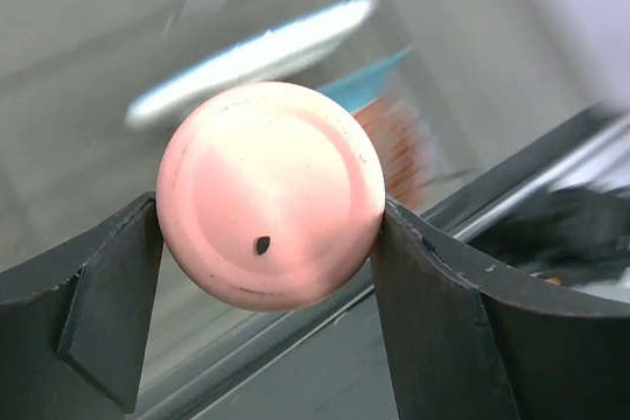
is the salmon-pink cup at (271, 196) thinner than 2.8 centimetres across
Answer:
no
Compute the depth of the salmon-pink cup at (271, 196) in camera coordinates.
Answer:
roughly 11.9 centimetres
